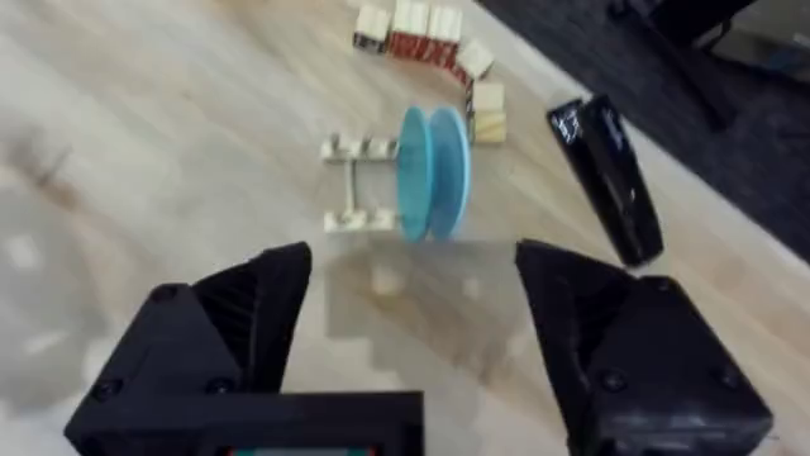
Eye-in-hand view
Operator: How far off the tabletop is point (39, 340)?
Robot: 0.0 cm
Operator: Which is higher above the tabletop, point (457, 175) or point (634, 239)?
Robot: point (457, 175)
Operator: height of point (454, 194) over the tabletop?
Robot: 10.0 cm
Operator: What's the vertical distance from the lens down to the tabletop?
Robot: 44.4 cm
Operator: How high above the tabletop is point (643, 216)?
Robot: 4.4 cm
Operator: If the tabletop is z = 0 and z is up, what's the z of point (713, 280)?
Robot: 0.0 cm
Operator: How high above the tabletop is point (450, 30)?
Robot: 5.9 cm
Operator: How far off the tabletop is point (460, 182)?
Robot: 10.9 cm
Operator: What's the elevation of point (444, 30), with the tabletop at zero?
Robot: 5.9 cm
